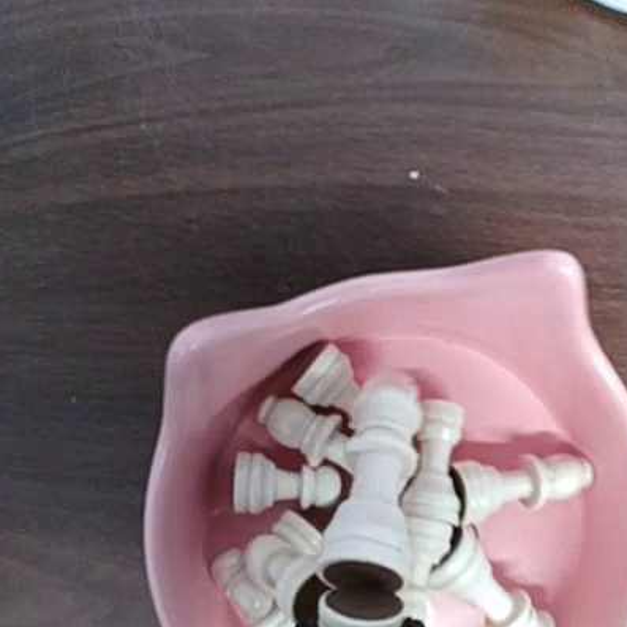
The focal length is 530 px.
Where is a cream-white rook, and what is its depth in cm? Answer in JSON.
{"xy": [262, 485], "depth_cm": 12.9}
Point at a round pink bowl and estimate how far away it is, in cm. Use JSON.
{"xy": [493, 335], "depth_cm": 13.1}
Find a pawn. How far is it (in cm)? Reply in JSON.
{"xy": [515, 621], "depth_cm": 12.6}
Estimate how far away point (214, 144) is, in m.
0.161
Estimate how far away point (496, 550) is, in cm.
14.4
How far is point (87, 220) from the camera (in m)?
0.157
